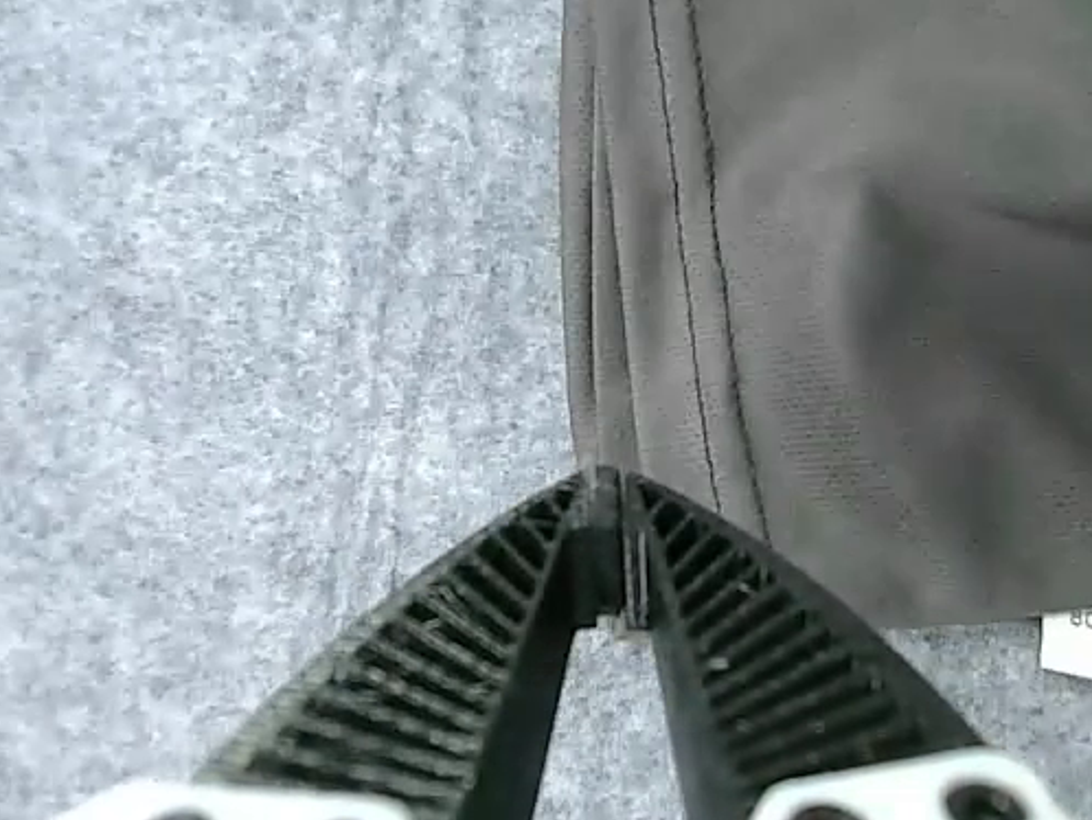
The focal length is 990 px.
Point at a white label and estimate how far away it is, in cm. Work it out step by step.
Location: (1086, 645)
Edges: (1081, 678), (1089, 610)
Apparent size = sqrt((1089 - 1081)^2 + (678 - 610)^2) = 68 px
Physical size ≈ 1.2 cm
Distance = focal length * physical size / apparent size = 990 * 1.2 / 68 = 17.5 cm
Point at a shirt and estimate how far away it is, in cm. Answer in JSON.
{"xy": [970, 215], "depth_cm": 15.4}
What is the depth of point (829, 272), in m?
0.152
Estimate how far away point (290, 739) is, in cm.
8.2
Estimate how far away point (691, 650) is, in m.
0.093
